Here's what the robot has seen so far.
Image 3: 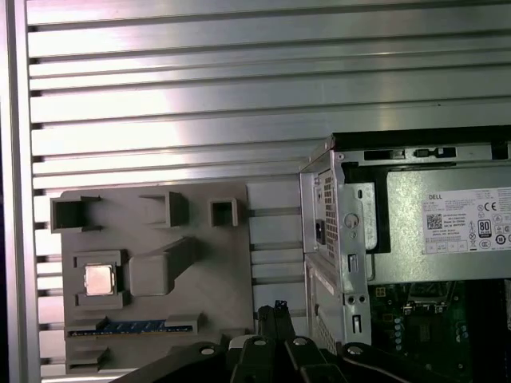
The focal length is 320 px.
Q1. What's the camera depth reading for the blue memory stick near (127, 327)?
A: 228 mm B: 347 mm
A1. B: 347 mm

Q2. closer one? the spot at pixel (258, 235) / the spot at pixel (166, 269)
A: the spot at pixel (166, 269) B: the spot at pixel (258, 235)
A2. A: the spot at pixel (166, 269)

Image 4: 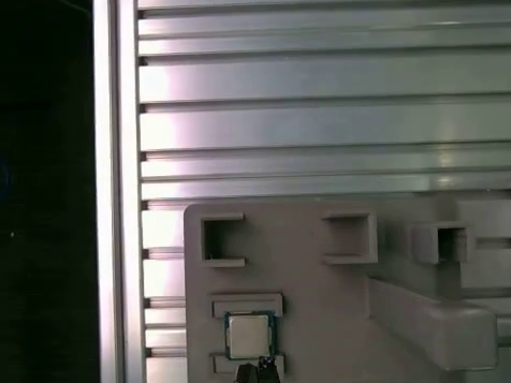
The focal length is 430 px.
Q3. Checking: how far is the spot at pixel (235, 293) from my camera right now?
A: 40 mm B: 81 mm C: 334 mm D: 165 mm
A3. C: 334 mm

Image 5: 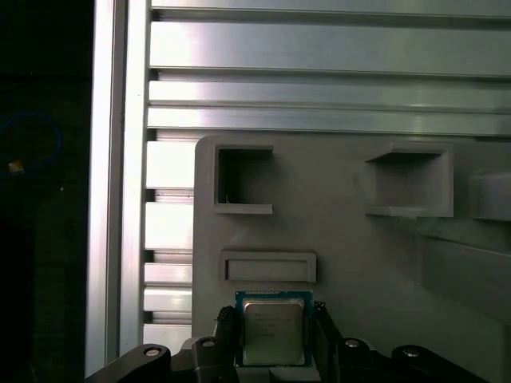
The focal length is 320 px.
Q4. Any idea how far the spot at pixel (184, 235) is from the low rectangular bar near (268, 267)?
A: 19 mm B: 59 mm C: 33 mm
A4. B: 59 mm

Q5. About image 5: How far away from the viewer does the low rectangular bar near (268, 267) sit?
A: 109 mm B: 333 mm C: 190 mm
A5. C: 190 mm

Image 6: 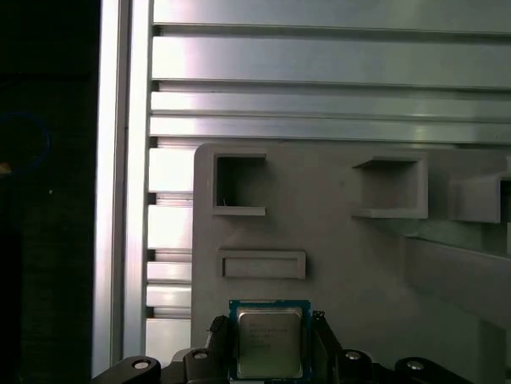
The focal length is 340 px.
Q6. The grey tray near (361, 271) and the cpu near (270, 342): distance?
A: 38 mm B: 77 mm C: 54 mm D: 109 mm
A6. D: 109 mm

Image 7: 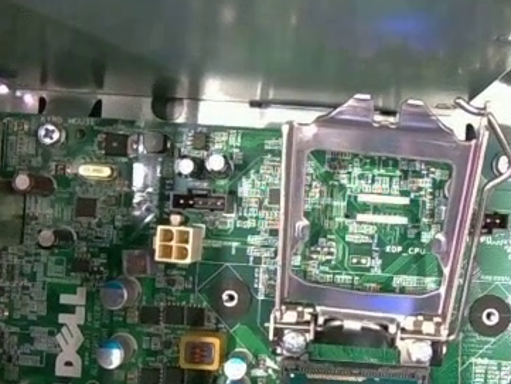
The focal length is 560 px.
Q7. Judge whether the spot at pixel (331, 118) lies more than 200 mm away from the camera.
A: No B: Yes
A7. A: No

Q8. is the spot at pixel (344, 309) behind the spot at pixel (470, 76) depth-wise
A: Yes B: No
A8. A: Yes

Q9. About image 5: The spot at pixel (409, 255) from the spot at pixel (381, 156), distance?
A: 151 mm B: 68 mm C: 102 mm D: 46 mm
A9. B: 68 mm

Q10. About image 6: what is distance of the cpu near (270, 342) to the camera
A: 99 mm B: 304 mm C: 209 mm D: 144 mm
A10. D: 144 mm

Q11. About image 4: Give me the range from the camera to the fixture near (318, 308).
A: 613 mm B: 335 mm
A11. B: 335 mm

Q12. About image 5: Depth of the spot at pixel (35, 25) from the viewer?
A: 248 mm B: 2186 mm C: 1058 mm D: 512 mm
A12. C: 1058 mm

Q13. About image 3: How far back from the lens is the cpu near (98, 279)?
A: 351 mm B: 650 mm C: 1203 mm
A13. A: 351 mm

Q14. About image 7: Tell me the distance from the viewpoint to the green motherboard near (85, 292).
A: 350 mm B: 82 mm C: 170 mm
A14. C: 170 mm

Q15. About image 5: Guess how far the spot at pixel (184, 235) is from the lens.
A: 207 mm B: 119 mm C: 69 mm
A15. A: 207 mm

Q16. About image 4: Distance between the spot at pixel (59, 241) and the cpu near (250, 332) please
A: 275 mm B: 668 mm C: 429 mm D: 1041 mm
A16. D: 1041 mm

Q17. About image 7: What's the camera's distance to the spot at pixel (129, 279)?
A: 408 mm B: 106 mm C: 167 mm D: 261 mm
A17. C: 167 mm

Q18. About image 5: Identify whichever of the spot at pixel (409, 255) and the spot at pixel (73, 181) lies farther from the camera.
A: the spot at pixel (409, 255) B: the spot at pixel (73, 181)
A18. B: the spot at pixel (73, 181)

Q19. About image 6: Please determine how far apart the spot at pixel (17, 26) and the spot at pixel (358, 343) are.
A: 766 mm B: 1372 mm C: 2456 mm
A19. B: 1372 mm

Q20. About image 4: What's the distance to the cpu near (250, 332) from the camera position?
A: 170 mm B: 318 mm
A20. B: 318 mm

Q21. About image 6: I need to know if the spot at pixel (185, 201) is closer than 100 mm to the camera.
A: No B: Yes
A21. A: No

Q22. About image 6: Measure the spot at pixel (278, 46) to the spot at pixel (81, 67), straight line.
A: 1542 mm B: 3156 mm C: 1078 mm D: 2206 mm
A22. C: 1078 mm

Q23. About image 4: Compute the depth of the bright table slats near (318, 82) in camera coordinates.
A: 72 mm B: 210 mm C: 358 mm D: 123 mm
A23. C: 358 mm

